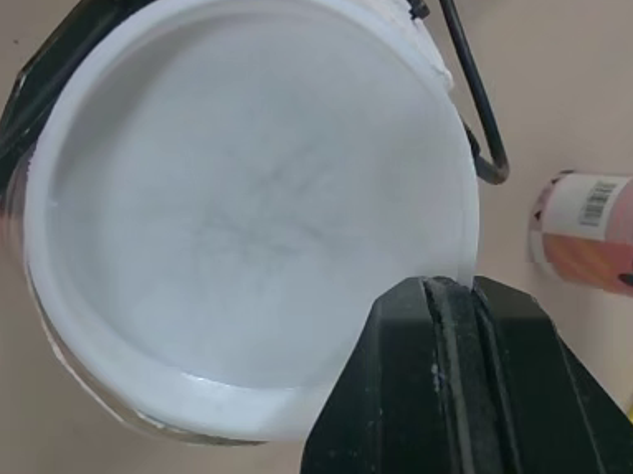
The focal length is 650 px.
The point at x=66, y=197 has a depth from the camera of 9.5cm.
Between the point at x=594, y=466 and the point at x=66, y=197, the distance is 7.5cm.
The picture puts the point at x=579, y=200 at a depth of 33.5cm.
